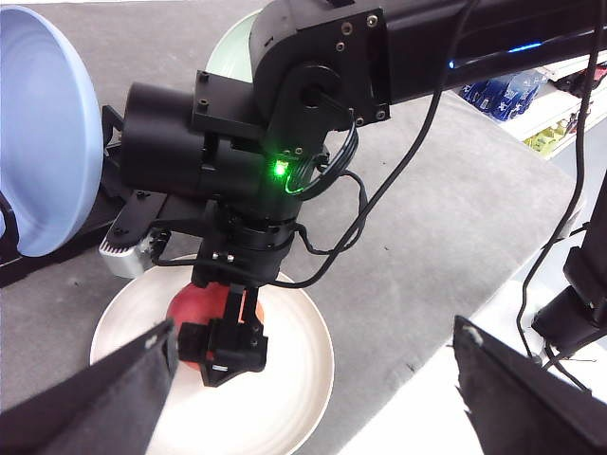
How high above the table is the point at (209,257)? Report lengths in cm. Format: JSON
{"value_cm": 14.7}
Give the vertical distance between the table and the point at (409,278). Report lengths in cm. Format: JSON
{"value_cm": 0.0}
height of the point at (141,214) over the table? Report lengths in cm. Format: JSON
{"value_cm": 14.5}
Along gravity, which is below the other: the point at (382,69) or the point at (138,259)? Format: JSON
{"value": "point at (138,259)"}
